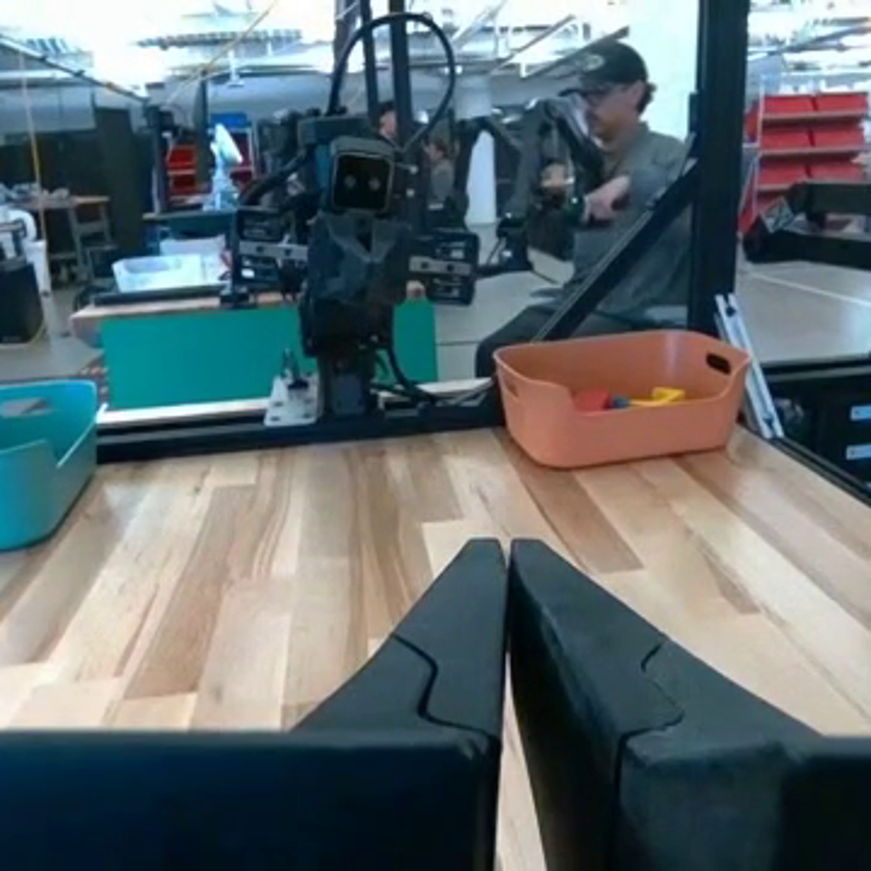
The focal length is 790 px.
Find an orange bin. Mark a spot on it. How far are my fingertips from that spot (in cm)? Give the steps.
Where the fingertips would meet: at (511, 579), depth ≈ 11.0 cm
Orange bin: at (630, 364), depth ≈ 75.9 cm
Forward = object depth - fingertip depth = 75.9 - 11.0 = 64.9 cm
Right of the fingertips ≈ 17.5 cm
Down from the fingertips ≈ -9.5 cm
Straight-line distance = √(forward² + right² + down²) = √(64.9² + 17.5² + (-9.5)²) = 67.9 cm
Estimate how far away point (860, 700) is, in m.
0.36
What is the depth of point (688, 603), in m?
0.45
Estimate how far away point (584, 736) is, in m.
0.07
